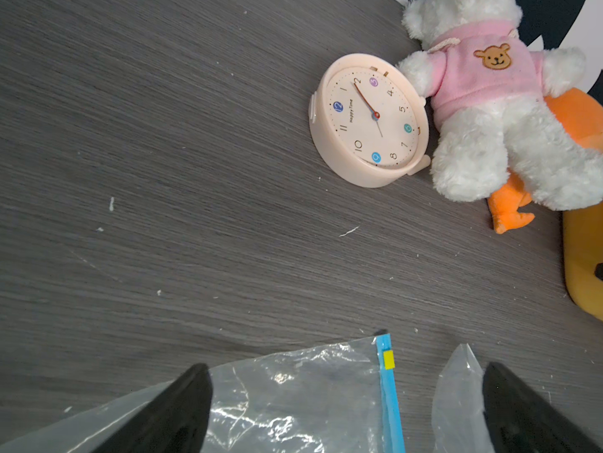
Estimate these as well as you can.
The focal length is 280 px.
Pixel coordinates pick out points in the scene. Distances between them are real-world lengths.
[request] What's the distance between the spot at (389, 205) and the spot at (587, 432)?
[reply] approx 35.9 cm
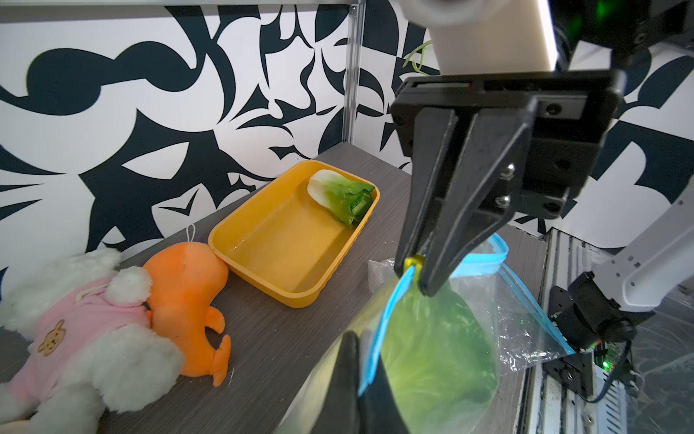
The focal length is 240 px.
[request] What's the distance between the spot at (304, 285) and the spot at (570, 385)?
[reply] approx 47.8 cm
